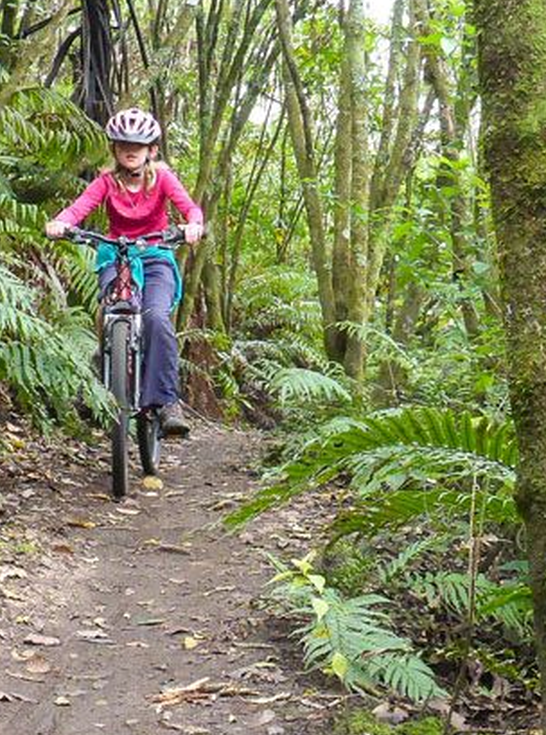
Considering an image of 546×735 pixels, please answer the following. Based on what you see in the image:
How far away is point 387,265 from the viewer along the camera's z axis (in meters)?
11.5

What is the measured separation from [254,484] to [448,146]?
2370mm

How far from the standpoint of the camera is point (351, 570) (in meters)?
4.87

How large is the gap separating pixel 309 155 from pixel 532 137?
7295 mm

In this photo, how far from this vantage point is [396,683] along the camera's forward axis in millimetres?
3936

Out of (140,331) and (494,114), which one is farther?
(140,331)

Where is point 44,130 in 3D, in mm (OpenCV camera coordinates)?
(-1559, -1609, 8692)

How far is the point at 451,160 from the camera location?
647cm

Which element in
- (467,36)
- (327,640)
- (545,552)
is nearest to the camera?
(545,552)

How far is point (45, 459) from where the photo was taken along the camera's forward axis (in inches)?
295

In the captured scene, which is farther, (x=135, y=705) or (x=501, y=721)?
(x=135, y=705)

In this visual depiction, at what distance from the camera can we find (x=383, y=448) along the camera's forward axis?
3.29 m

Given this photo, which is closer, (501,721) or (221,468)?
(501,721)

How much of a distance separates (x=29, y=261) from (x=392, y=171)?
3.06 m

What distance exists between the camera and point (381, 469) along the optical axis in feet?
11.4

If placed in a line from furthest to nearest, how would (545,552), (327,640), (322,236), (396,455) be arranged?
(322,236) > (327,640) > (396,455) > (545,552)

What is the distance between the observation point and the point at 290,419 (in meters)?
9.12

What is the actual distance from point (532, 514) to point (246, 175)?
14842 millimetres

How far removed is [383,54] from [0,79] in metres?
7.65

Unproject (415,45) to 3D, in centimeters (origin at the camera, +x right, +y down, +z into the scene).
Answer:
(96, -219, 896)

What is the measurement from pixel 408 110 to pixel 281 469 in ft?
11.5

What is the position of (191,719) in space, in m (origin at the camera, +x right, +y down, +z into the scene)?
(-0.28, 1.21, 4.35)

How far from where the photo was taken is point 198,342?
432 inches
